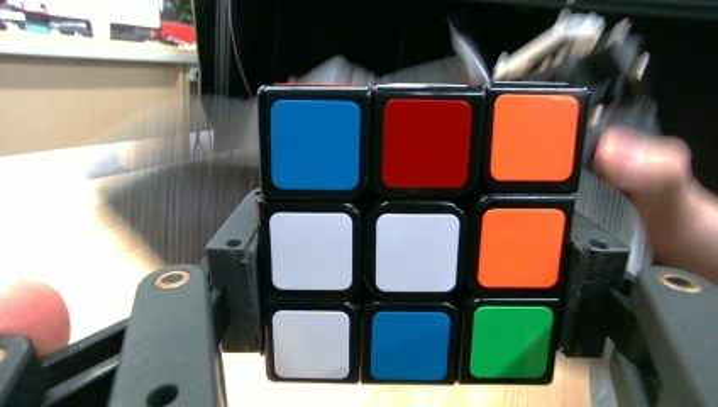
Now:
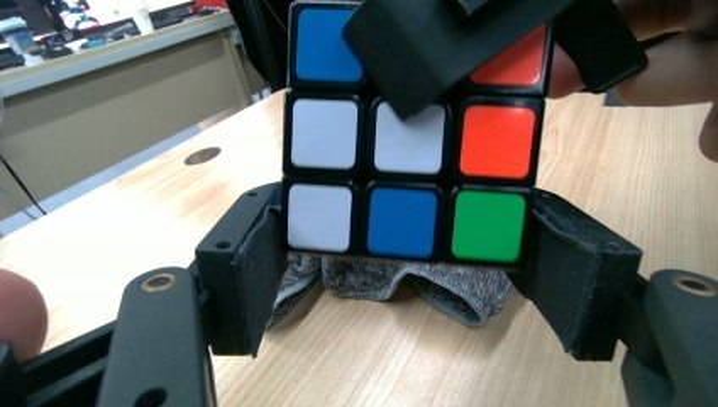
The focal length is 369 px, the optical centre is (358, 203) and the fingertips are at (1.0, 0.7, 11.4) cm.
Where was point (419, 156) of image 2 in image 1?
[428, 273]
